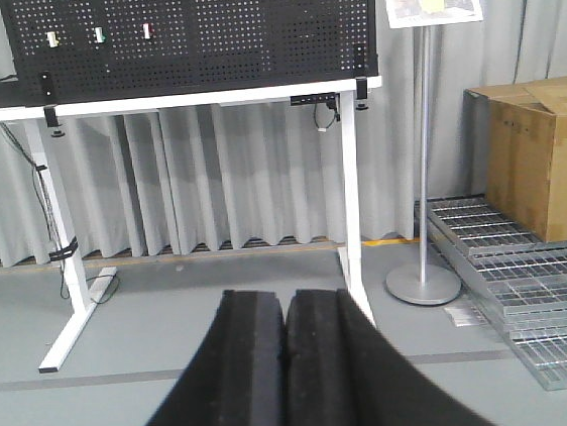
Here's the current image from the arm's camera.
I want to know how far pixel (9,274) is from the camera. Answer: roughly 91.7 in
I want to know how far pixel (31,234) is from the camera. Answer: roughly 90.0 in
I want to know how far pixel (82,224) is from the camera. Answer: roughly 91.6 in
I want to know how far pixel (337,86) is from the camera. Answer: roughly 54.1 in
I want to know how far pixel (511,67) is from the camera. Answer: roughly 85.4 in
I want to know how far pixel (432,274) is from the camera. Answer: roughly 77.0 in
